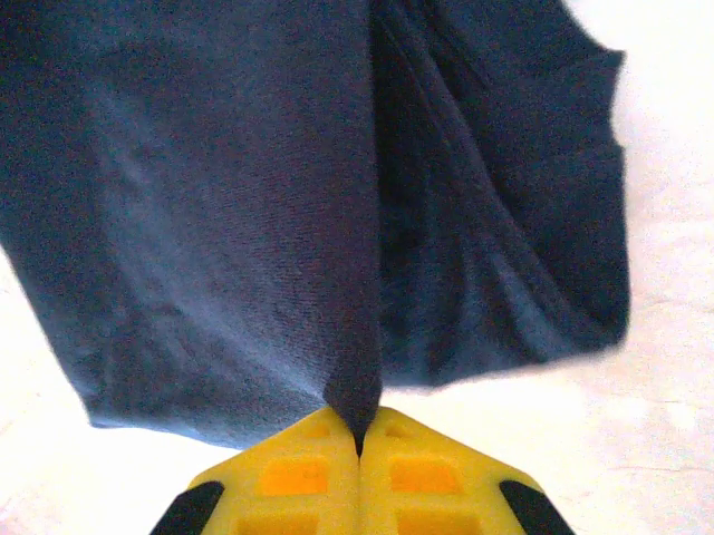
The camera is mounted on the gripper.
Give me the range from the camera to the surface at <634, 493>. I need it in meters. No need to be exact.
Somewhere near 0.15 meters.
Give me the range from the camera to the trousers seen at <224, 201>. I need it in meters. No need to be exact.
Somewhere near 0.15 meters.
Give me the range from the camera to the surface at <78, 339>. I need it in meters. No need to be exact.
Somewhere near 0.22 meters.
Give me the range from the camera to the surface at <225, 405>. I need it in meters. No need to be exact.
Somewhere near 0.19 meters.
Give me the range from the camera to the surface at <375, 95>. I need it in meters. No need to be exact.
Somewhere near 0.14 meters.
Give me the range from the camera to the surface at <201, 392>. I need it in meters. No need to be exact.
Somewhere near 0.19 meters.
